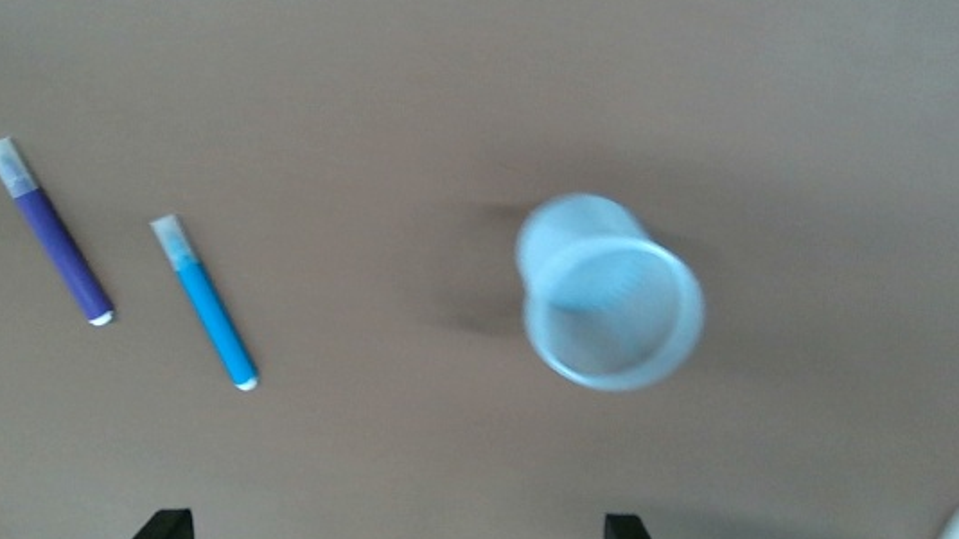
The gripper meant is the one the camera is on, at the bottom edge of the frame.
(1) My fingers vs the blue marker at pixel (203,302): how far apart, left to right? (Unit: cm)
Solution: Left 15.4 cm
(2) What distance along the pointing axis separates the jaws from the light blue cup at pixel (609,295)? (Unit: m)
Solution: Approx. 0.301 m
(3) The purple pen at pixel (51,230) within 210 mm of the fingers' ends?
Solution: No
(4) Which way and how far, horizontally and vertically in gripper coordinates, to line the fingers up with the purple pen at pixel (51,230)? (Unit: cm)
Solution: Left 24.5 cm, up 5.7 cm
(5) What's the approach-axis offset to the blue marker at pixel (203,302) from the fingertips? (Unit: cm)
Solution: Approx. 30.7 cm
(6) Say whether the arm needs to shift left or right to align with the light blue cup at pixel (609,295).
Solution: Right
